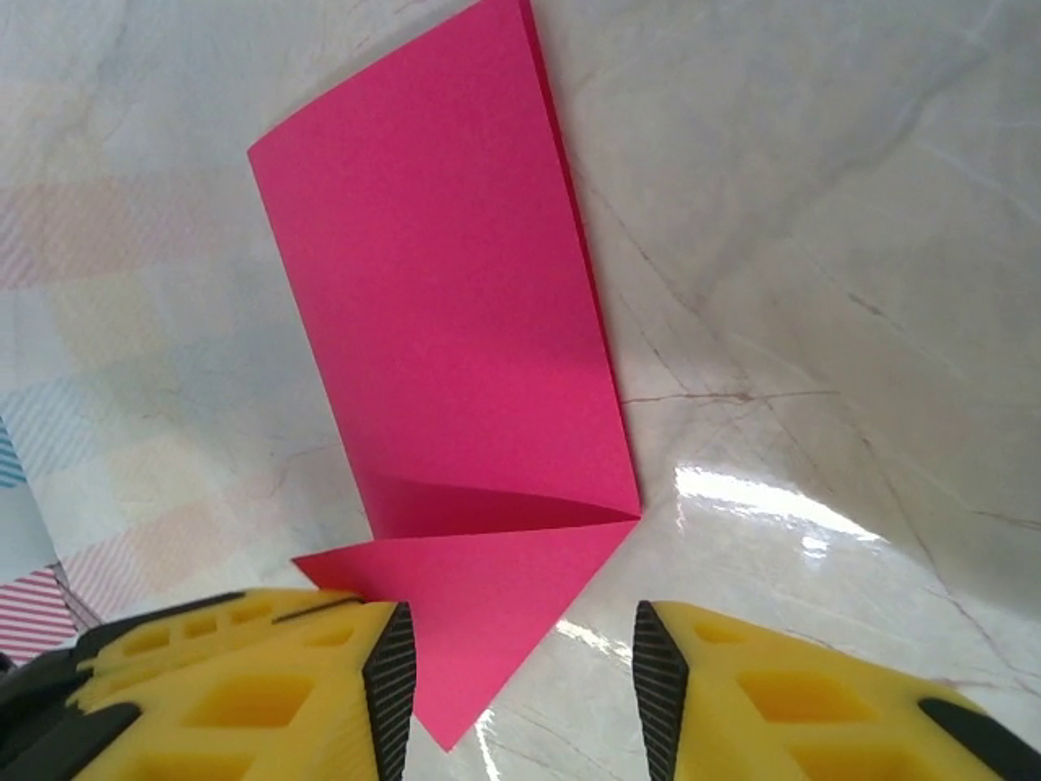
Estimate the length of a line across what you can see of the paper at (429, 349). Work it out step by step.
Physical span ≈ 15.3 cm
Edge pixels: (370, 67), (501, 685)
Span in the image = √((501 - 370)² + (685 - 67)²) = 632 px
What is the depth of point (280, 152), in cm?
15.8
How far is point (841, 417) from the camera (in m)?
0.096
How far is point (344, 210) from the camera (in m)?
0.149
